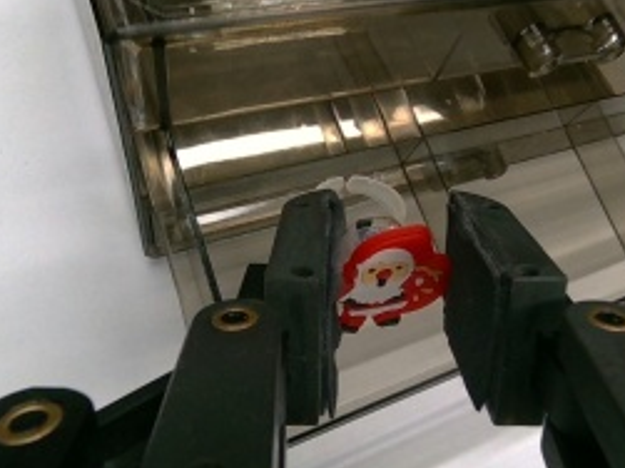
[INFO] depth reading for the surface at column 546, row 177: 229 millimetres
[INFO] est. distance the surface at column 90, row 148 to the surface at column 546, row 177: 183 millimetres
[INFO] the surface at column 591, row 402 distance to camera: 62 millimetres
